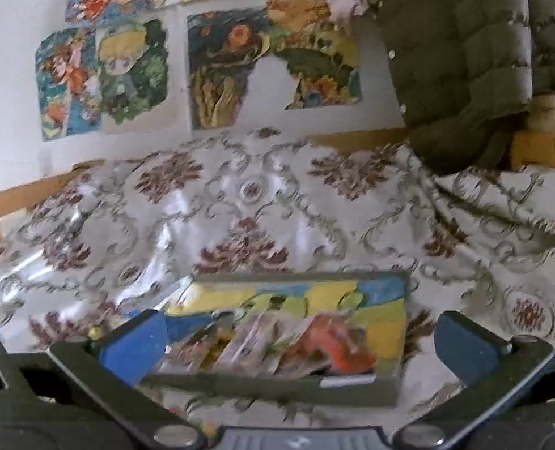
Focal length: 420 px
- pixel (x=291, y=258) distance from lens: 71.7 centimetres
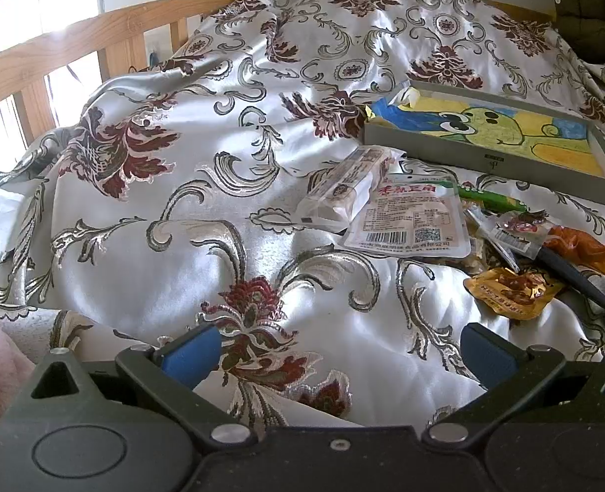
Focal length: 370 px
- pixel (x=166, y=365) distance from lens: 9.9 centimetres
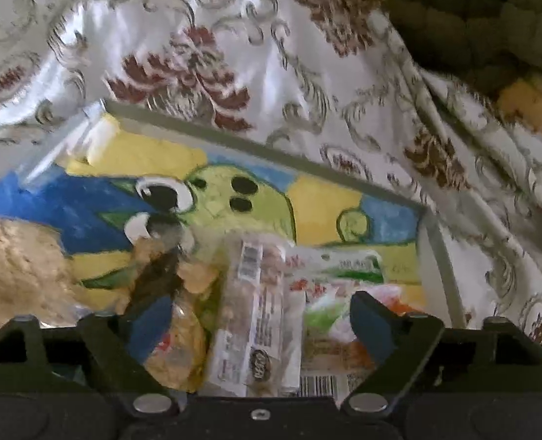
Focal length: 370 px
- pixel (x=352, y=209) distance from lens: 35.2 centimetres
